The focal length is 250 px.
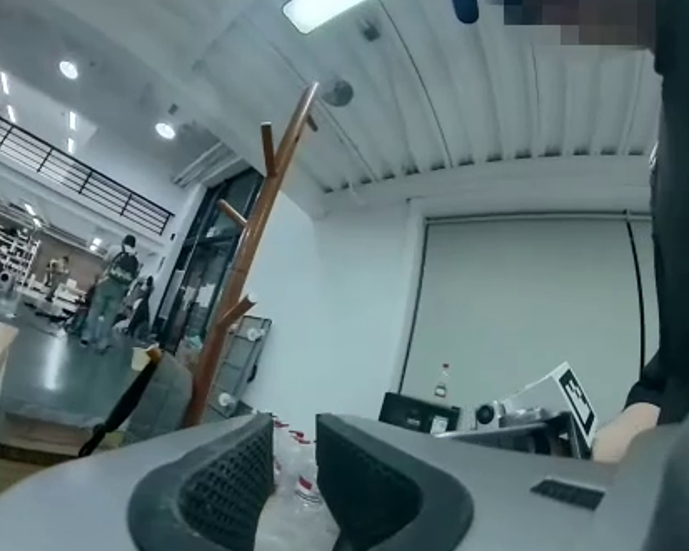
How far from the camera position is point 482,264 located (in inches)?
81.33

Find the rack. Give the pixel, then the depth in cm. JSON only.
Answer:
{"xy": [244, 252], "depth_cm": 38.2}

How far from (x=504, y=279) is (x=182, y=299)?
5.176 metres

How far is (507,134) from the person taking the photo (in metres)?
1.698

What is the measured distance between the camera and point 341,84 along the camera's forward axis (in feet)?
4.059

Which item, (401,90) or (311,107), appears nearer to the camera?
(311,107)

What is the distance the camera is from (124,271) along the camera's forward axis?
242.3cm

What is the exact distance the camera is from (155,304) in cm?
469.3

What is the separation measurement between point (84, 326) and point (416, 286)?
12.956 ft

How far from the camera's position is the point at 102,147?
160.90 inches

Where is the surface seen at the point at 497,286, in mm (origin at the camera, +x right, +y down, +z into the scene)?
(1236, 72, 1942)

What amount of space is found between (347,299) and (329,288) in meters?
0.253

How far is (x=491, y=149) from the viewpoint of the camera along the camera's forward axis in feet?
6.184

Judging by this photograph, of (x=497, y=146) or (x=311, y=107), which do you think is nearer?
(x=311, y=107)

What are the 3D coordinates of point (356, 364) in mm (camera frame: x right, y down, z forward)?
(112, 744, 2046)

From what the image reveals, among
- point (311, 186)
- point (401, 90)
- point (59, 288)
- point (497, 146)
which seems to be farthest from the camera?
point (59, 288)

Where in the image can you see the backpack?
[134, 406]

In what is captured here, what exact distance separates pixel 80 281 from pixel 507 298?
25.379 ft

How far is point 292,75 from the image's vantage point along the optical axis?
154.6 cm
